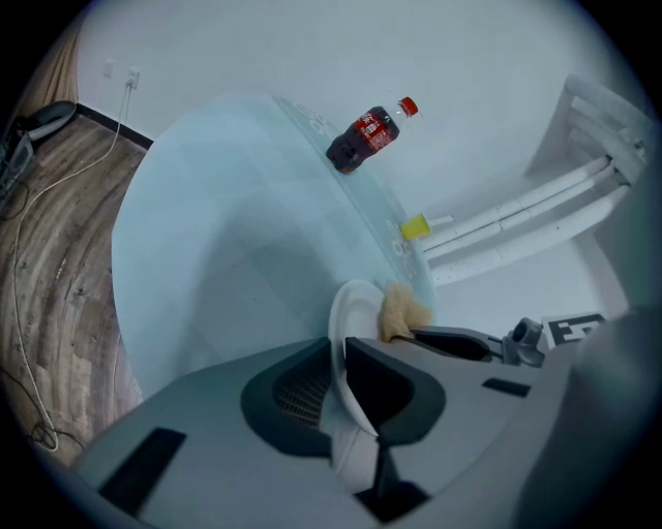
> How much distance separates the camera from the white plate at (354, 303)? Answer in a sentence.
Measured from the camera, the white plate at (354, 303) is 13.9 centimeters away.
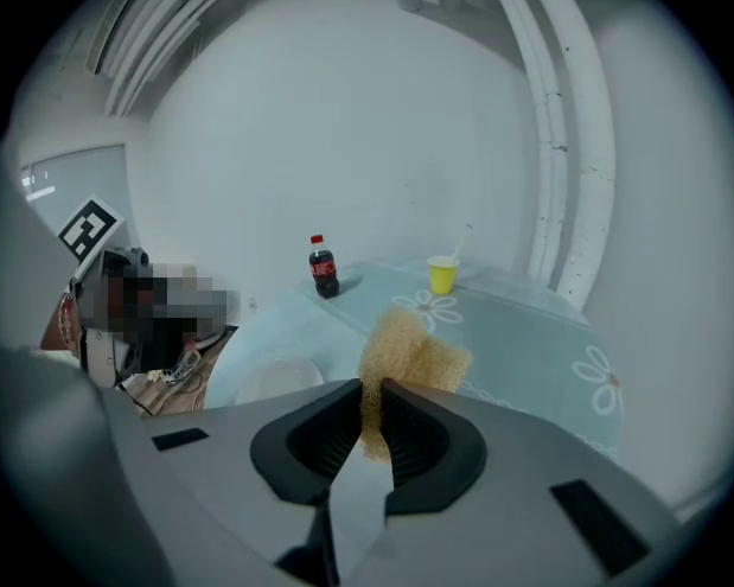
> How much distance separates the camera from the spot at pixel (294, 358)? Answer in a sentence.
Measured from the camera, the spot at pixel (294, 358) is 26.8 centimeters away.
